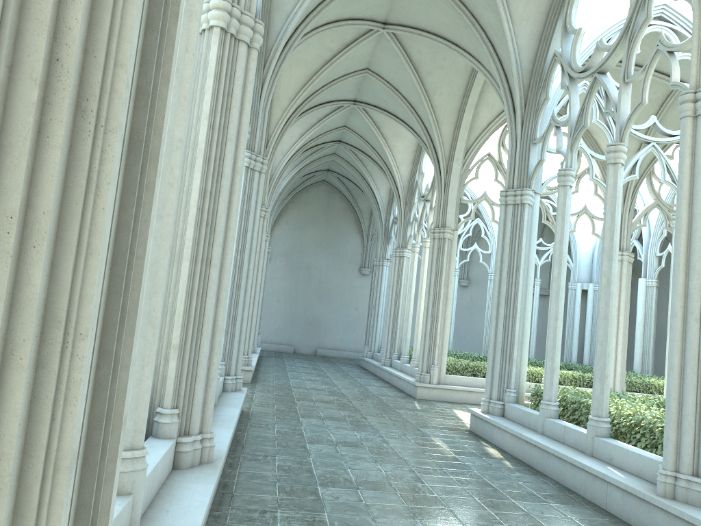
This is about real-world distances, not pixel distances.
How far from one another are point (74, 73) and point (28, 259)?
1.19 ft

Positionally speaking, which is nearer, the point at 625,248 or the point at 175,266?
the point at 175,266

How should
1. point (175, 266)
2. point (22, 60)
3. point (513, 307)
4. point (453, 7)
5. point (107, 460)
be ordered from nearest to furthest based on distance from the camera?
point (22, 60), point (107, 460), point (175, 266), point (513, 307), point (453, 7)

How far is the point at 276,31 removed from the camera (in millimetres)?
9598

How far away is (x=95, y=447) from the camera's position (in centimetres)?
152

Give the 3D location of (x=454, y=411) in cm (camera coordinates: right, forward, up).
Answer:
(214, 1252, -306)

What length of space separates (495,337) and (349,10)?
6531 mm

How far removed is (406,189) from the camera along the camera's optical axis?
19230mm

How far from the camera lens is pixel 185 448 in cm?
462

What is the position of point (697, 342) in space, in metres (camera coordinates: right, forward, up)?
(3.07, 5.36, -0.70)

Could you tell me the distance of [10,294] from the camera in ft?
3.59

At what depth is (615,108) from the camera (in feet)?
24.8

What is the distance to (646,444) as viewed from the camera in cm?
693

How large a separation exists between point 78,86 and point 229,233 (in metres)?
3.87

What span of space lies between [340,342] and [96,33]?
26.0 metres

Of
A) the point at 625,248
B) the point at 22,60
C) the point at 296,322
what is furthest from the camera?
the point at 296,322

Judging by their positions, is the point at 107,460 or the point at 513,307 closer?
the point at 107,460

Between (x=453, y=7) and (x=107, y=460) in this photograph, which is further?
(x=453, y=7)

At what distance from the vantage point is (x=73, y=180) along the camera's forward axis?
46.2 inches

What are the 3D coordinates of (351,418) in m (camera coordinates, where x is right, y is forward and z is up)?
(0.02, 10.13, -2.60)

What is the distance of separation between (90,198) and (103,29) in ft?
1.12

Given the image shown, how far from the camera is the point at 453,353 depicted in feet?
72.8

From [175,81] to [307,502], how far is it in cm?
369
